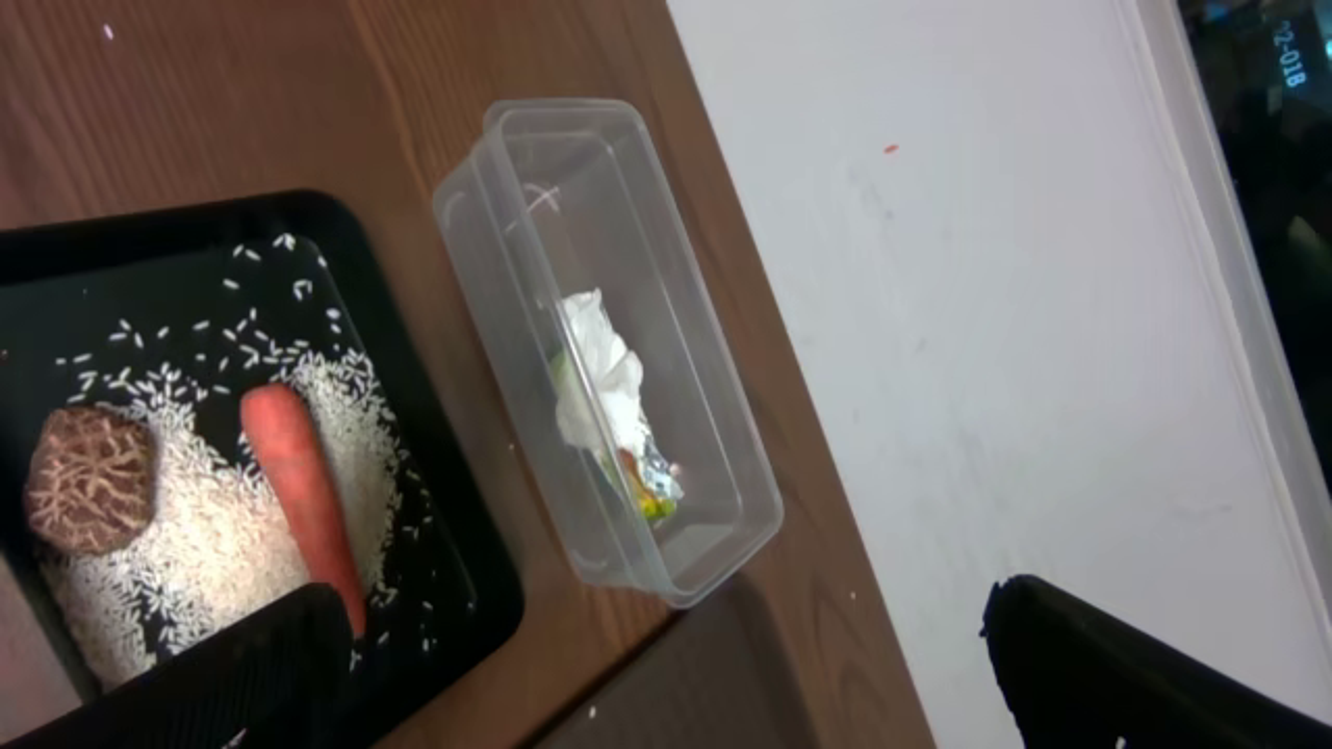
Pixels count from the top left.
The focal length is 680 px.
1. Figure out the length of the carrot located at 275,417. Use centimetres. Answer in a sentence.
The overall length of the carrot located at 275,417 works out to 13.4 centimetres.
